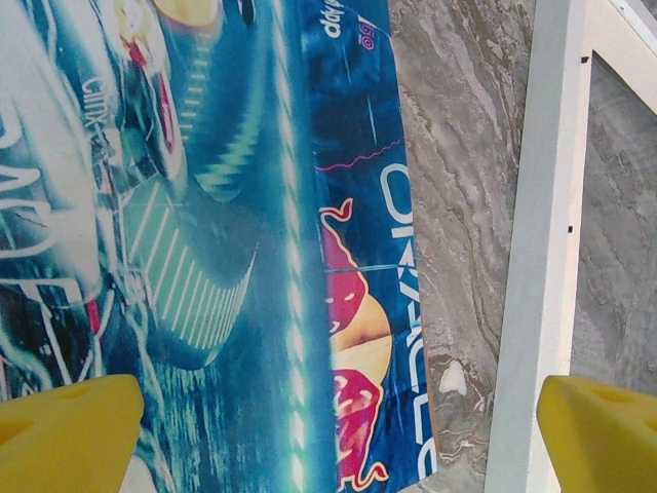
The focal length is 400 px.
Checking: how far is the spot at <117, 428> from my camera right now? Answer: 8.5 cm
For this image, determine the depth of the spot at <22, 420>. Answer: 7.0 cm
Can you tell how far the spot at <506, 461> is from the camera? Answer: 23.3 cm
The spot at <302, 269> or the spot at <89, 198>, which one's closer? Answer: the spot at <89, 198>
Give the 3D distance separating the spot at <323, 366> and the spot at <506, 461>. Answer: 14.4 cm
